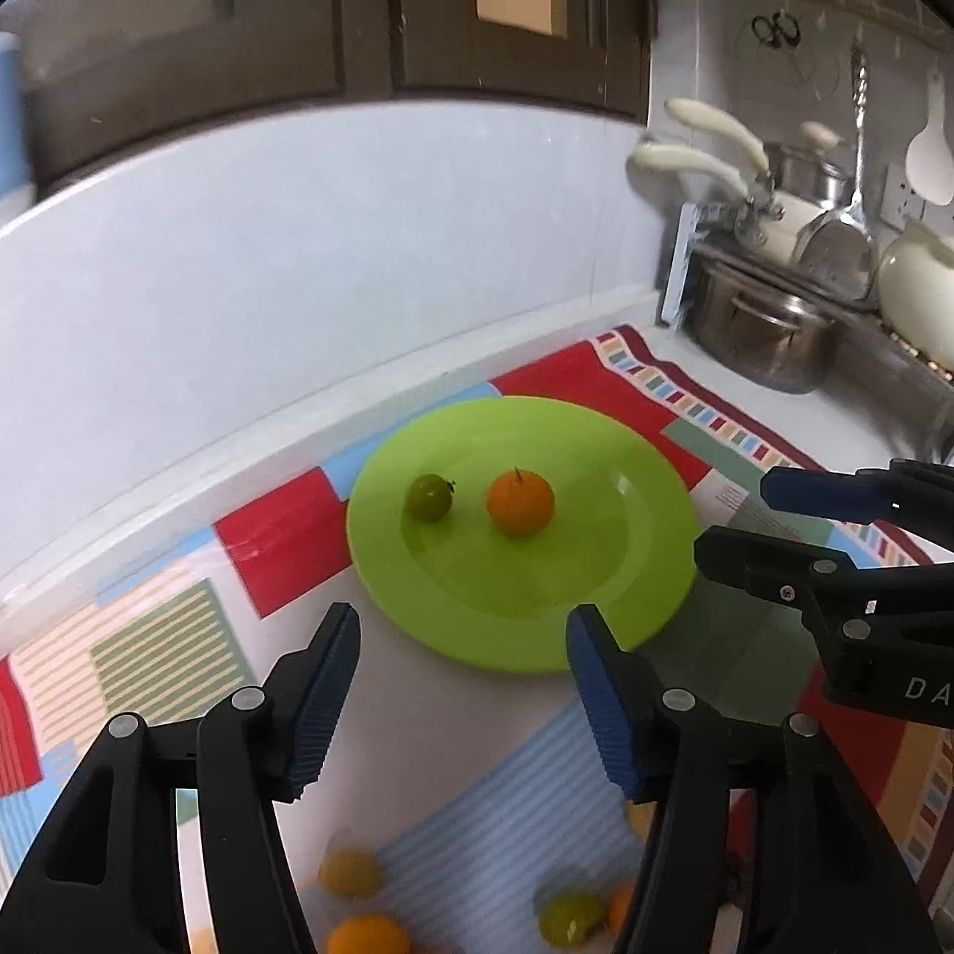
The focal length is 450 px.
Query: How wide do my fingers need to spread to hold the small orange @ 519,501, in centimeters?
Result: around 3.8 cm
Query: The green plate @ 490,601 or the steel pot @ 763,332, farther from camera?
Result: the steel pot
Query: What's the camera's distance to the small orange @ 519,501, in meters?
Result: around 0.251 m
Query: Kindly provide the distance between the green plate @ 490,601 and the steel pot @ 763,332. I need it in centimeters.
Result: around 39.1 cm
